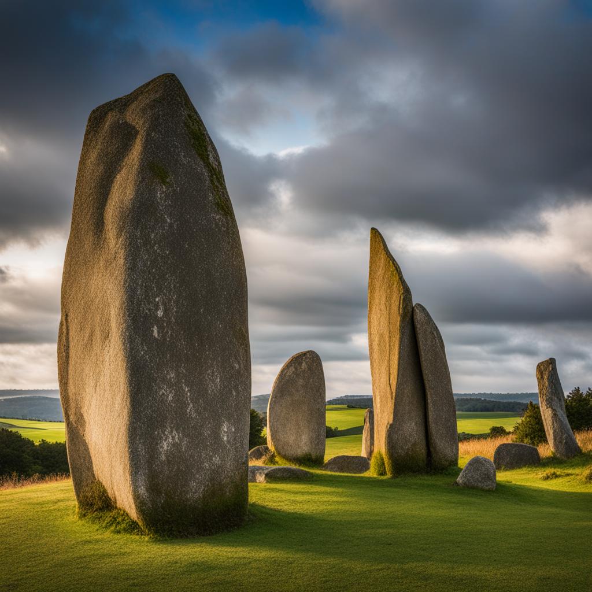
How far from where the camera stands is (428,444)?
16406 mm

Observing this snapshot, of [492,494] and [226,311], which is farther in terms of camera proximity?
[492,494]

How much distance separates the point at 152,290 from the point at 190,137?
105 inches

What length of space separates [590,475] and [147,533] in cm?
1284

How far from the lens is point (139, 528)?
26.7ft

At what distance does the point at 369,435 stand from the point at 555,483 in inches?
355

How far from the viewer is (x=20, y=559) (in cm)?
711

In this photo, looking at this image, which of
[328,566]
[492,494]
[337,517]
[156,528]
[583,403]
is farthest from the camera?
[583,403]

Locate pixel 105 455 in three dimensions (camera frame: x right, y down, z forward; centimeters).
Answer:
(-282, 236, 880)

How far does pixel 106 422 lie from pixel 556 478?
542 inches

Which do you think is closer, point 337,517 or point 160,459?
point 160,459

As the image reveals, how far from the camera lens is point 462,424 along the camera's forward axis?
56.6m

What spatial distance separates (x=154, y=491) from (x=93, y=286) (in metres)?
3.33

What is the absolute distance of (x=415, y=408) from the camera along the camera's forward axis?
16266 mm

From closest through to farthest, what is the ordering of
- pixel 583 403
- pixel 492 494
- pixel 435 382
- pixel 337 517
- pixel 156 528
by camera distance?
pixel 156 528
pixel 337 517
pixel 492 494
pixel 435 382
pixel 583 403

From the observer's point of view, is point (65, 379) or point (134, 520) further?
point (65, 379)

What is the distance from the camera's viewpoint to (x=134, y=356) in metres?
8.20

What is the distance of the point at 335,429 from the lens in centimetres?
4828

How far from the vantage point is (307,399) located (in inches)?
846

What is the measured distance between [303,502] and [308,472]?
3651 mm

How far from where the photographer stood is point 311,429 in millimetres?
21328

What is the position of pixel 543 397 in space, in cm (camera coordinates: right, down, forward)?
(920, 378, 2208)

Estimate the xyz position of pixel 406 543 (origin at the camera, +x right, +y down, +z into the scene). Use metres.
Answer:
(1.47, 3.28, 7.86)
